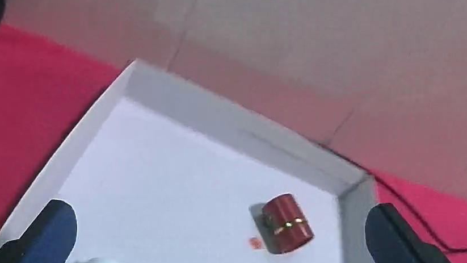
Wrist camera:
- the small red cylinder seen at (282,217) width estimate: 0.030 metres
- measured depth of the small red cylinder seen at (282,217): 0.260 metres
